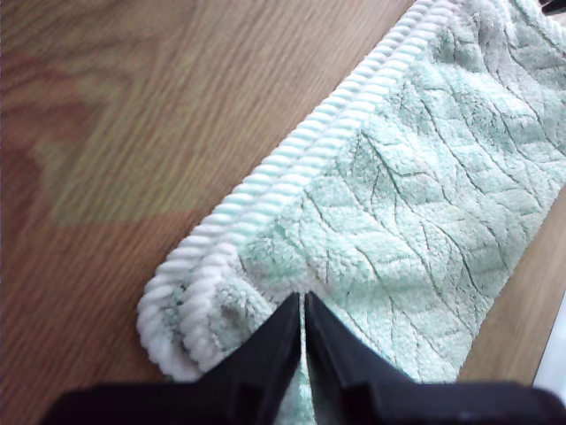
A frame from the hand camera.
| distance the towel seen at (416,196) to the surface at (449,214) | 2.3 cm |
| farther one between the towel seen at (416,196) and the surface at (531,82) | the surface at (531,82) |
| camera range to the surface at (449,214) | 20.3 cm |
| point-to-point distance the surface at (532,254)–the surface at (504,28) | 13.4 cm |
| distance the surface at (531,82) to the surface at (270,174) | 17.9 cm |
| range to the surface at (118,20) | 15.3 cm |
